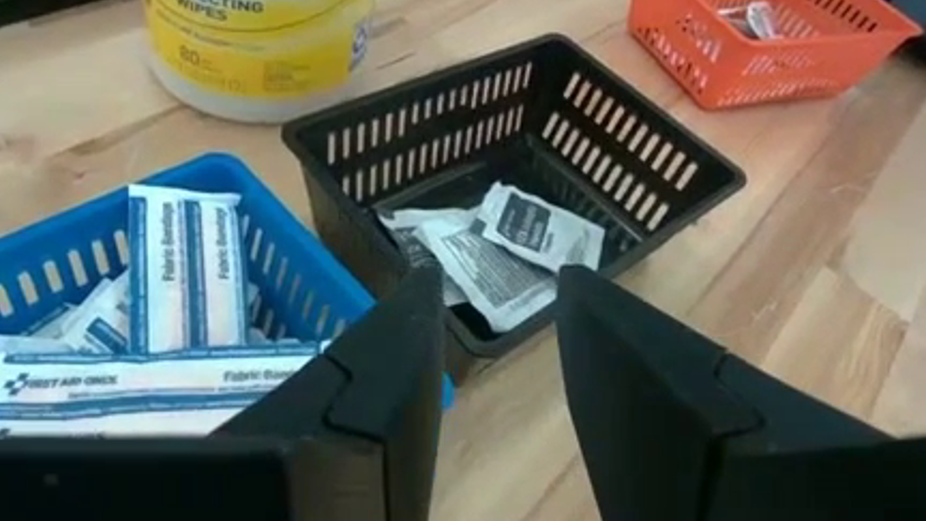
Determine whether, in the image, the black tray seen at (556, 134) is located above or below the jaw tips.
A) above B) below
A
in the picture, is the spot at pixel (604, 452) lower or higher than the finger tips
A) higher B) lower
B
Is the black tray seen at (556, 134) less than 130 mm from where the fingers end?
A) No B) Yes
A
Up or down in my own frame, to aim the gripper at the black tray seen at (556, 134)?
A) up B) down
B
